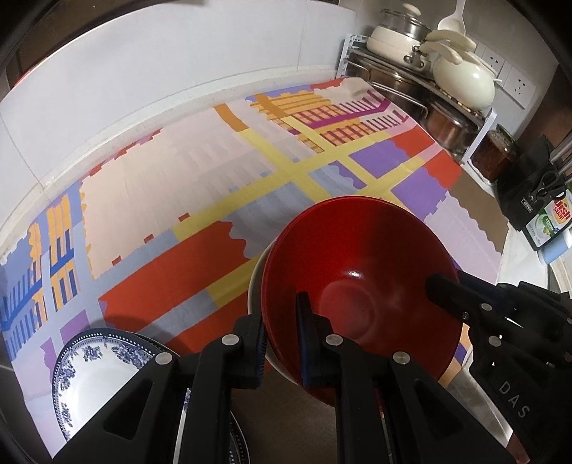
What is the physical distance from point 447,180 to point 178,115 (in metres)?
0.51

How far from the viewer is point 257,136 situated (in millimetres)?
313

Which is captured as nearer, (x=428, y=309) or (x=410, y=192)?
(x=428, y=309)

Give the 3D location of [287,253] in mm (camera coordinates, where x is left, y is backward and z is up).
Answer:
(-2, -115, -6)

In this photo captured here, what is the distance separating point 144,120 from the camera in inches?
10.70

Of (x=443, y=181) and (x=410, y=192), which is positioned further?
(x=443, y=181)

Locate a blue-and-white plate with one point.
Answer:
(97, 368)

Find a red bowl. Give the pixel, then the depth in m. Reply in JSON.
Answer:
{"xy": [358, 286], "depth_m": 0.153}

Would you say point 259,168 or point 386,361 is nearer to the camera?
point 386,361

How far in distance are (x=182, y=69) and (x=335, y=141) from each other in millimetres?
292

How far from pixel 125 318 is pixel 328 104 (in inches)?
19.85

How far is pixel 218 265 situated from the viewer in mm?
210

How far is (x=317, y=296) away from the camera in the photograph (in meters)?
0.15

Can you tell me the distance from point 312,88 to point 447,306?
0.52 meters

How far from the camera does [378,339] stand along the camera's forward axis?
13.3 centimetres

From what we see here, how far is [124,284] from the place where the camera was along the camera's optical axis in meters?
0.19

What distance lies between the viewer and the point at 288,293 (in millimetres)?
121

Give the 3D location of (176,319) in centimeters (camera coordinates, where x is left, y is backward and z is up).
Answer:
(10.0, -17.9, -7.2)

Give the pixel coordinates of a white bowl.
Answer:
[256, 282]

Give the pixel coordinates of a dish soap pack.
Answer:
(551,221)

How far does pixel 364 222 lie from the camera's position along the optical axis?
0.449ft
